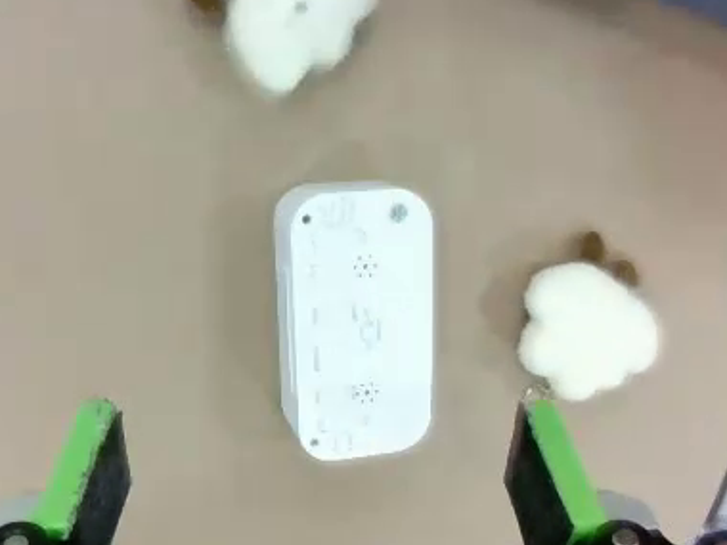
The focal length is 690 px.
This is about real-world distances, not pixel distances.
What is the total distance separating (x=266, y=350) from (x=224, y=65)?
5.94 inches

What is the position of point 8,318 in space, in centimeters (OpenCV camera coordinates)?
(-18.2, 2.5, 32.5)

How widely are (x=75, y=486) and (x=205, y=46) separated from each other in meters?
0.269

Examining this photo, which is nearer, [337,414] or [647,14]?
[337,414]

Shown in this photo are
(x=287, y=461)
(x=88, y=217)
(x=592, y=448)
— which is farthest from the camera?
(x=592, y=448)

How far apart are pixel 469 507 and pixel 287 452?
0.426 ft

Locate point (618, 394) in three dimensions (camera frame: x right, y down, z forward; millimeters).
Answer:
(173, 83, 443)

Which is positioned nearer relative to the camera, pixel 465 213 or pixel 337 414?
pixel 337 414

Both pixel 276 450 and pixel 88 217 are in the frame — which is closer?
pixel 88 217

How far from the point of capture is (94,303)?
0.336 m

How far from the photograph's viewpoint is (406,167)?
0.369 meters

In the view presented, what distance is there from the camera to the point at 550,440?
12.4 centimetres

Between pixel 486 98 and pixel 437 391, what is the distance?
169 millimetres

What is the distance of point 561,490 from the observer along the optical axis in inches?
4.38

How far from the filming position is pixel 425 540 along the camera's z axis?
424 mm

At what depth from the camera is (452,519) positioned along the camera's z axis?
426mm

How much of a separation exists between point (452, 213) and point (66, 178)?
20.6cm

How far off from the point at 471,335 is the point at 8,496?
11.15 inches

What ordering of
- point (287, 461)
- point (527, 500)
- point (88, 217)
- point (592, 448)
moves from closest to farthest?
1. point (527, 500)
2. point (88, 217)
3. point (287, 461)
4. point (592, 448)

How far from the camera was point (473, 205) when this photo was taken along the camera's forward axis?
0.384m

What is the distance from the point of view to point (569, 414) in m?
0.433

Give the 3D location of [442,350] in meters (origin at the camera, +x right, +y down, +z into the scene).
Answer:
(0.046, 0.045, 0.396)

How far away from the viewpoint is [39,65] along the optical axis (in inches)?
12.01
